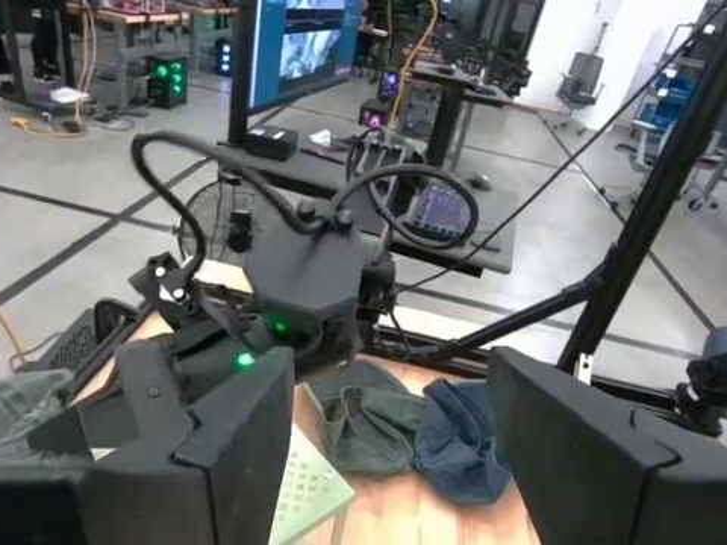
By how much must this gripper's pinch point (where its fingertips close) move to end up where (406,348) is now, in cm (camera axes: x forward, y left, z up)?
(76.6, -7.0, -11.6)

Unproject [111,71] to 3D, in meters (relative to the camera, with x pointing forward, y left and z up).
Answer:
(4.606, 2.427, 1.931)

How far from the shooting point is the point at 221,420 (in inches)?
2.76

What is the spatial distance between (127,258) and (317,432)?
7.389 ft

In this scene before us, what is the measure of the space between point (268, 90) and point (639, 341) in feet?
8.683

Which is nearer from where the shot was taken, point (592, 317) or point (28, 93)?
point (592, 317)

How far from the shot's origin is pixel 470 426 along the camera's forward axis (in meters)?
0.718

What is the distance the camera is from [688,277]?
12.719ft

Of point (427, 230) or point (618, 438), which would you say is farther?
point (427, 230)

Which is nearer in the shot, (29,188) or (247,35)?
(247,35)

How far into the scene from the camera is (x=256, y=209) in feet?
7.323

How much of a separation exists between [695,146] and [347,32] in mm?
1189

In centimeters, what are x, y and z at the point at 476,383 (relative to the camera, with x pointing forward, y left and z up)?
(78.2, -17.8, -17.6)

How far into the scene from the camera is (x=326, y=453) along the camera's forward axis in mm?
670

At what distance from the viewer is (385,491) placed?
641 millimetres

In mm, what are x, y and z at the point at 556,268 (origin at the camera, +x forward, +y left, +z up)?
(3533, -1366, 26)

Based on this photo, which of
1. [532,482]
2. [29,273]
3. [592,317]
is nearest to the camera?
[532,482]

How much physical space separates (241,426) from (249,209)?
2.241m

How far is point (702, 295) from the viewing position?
3635mm

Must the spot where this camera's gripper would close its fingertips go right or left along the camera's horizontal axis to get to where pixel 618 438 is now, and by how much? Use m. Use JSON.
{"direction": "right", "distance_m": 0.029}

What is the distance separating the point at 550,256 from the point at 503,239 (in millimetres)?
2584

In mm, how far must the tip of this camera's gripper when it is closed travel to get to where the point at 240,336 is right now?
224

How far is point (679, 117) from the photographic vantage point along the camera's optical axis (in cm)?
66.0

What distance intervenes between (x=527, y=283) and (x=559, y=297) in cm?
254.6

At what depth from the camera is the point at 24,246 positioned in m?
2.480

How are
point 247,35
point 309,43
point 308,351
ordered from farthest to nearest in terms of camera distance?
point 309,43 → point 247,35 → point 308,351

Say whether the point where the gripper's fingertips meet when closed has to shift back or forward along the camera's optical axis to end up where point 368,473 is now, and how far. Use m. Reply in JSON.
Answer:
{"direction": "forward", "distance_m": 0.536}
